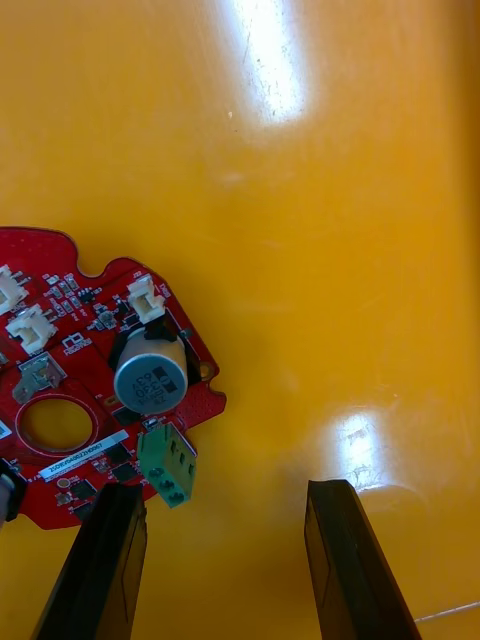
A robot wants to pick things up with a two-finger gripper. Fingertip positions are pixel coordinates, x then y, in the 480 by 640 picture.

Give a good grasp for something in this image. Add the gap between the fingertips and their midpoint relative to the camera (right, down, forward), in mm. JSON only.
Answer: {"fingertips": [[60, 417], [255, 488]], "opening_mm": 60, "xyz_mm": [-18, 40, 108]}

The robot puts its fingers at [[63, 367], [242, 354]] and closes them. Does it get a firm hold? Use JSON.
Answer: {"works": true}

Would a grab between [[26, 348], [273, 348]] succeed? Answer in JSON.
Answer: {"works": true}

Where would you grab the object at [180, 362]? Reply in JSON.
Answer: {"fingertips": [[71, 340], [232, 333]]}

